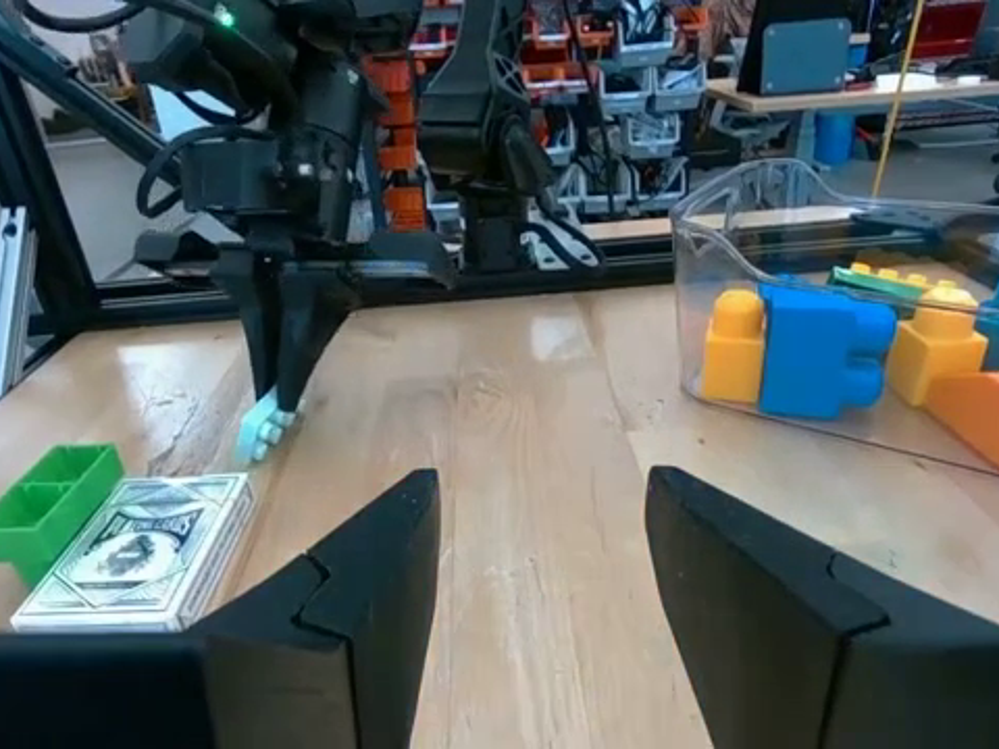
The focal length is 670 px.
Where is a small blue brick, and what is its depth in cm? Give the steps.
Position in the image: (831, 331)
Opposite edges: (822, 417), (833, 295)
Span in the image = sqrt((833 - 822)^2 + (417 - 295)^2) = 122 px
Real span: about 6.5 cm
Distance = focal length * real span / span in the image = 670 * 6.5 / 122 = 35.7 cm
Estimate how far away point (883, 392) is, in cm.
37.5
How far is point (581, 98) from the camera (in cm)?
197.4
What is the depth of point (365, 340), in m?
0.50
